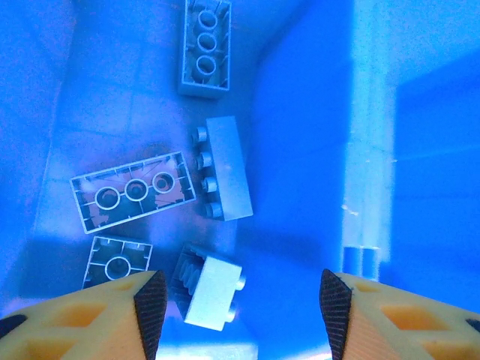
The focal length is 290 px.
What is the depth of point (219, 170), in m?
0.178
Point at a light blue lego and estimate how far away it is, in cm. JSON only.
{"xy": [204, 61], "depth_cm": 19.4}
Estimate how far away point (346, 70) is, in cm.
12.3
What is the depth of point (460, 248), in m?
0.208
